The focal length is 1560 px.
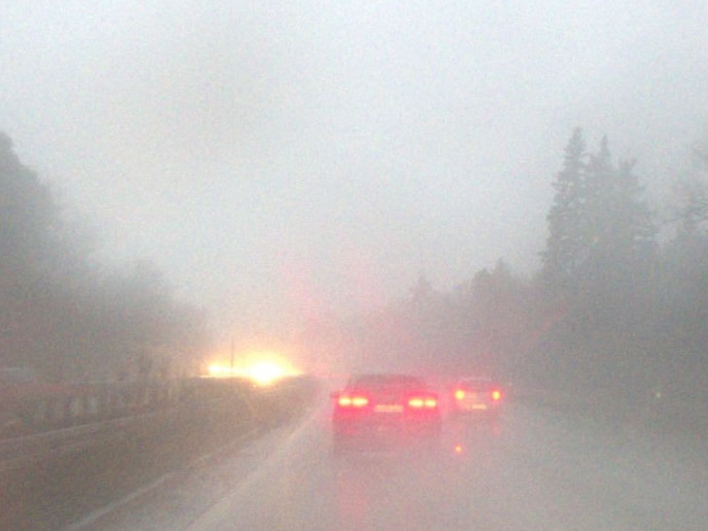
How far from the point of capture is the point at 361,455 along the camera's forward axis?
25041 millimetres

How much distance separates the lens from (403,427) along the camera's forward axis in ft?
82.5

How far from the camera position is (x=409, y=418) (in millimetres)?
25180

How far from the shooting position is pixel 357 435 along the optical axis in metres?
25.2

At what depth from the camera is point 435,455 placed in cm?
2523

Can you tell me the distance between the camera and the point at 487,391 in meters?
51.9

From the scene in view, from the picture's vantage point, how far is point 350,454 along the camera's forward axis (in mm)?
25032

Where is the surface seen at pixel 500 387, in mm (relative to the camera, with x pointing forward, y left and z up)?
(51996, -4915, -3892)

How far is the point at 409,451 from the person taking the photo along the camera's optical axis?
2498cm

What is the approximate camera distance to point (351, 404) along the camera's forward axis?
995 inches

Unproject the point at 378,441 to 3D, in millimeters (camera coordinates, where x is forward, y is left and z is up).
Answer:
(25105, -393, -2707)

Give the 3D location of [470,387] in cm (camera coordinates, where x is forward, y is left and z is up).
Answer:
(5203, -391, -389)
